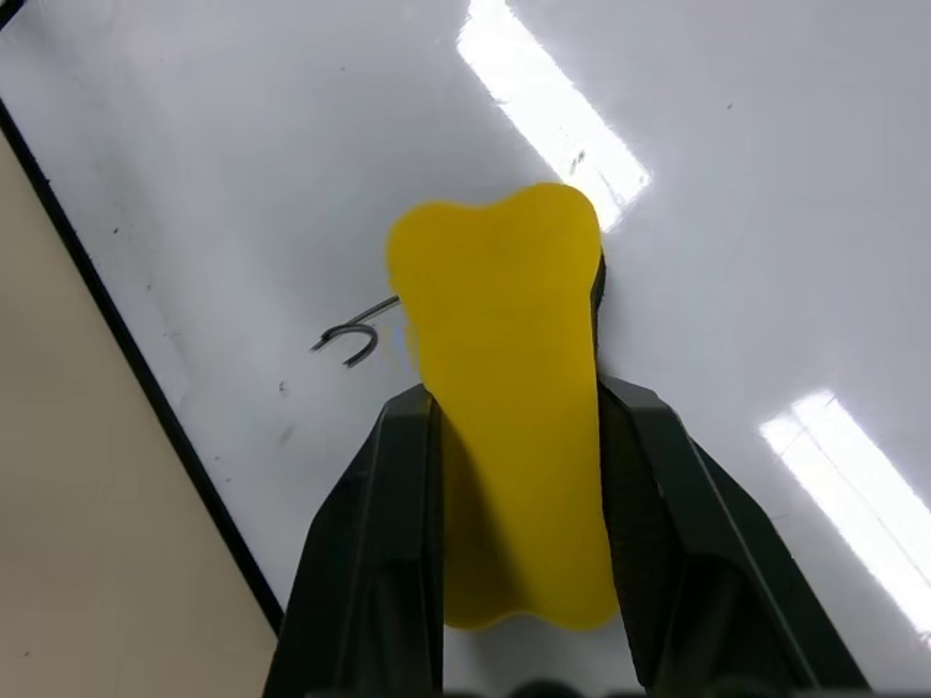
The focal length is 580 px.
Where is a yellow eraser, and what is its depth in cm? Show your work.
Pixel: (502, 391)
Edge pixels: (488, 205), (541, 618)
Apparent span = √((541 − 488)² + (618 − 205)²) = 416 px
Real span ≈ 6.5 cm
Depth = focal length × real span / apparent span = 580 × 6.5 / 416 = 9.1 cm
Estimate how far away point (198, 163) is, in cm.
13.9
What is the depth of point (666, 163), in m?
0.11
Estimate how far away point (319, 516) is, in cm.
6.8
